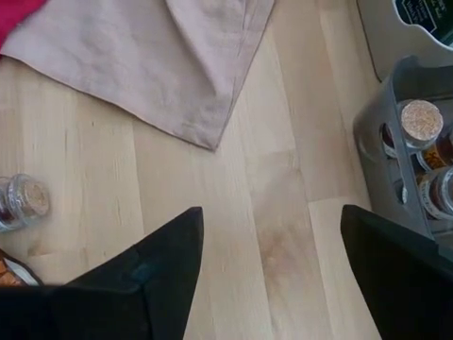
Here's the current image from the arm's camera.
<question>For alignment with the tan cloth @ x=155, y=55, is a rightward move of the end effector required?</question>
<answer>no</answer>
<question>Please find the distance between the bottle @ x=0, y=204 and the gripper's fingertips. Give it in cm.</question>
<answer>21.4 centimeters</answer>
<question>How far ahead of the fingertips, in the direction they point, is the tan cloth @ x=155, y=55 in cm?</question>
<answer>20.4 centimeters</answer>
